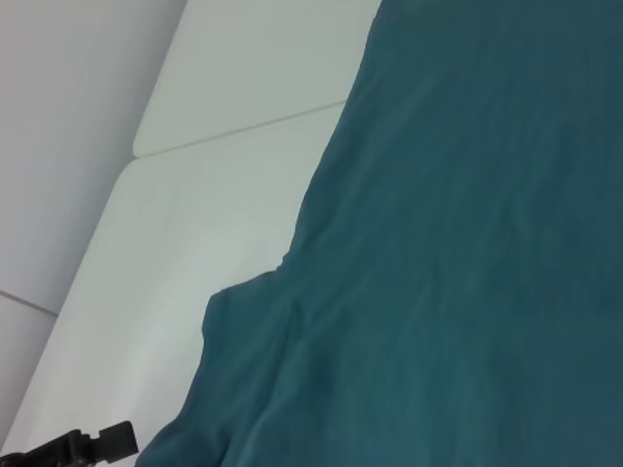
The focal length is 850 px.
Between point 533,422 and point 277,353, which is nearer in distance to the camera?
point 533,422

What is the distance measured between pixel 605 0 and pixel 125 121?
0.57 metres

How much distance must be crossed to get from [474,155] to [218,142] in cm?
30.7

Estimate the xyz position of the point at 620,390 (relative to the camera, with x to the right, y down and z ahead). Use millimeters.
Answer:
(120, 61, 335)

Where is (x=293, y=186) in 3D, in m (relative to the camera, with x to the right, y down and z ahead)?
(-0.013, -0.033, 0.592)

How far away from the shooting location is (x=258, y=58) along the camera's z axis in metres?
0.73

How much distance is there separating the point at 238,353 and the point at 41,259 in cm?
36.7

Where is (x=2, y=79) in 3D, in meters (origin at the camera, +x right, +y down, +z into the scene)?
(-0.293, -0.146, 0.808)

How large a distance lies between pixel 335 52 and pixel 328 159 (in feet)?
0.37

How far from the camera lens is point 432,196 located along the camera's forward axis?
46.7cm

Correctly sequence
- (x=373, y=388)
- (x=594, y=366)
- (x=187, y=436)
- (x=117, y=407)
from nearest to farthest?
(x=594, y=366) → (x=373, y=388) → (x=187, y=436) → (x=117, y=407)

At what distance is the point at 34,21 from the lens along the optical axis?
82.8 centimetres

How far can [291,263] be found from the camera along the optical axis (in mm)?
527

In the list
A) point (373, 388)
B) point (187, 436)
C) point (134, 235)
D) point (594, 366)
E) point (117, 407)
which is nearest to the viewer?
point (594, 366)

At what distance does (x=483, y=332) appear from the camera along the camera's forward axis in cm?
39.8

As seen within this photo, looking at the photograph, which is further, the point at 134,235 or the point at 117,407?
the point at 134,235

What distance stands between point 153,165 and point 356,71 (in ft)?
0.91

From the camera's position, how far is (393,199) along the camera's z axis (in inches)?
19.36

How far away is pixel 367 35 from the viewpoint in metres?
0.59

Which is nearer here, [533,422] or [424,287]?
[533,422]

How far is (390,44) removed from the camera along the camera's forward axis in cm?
56.5

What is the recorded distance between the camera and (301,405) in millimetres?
467

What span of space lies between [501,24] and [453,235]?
135 mm
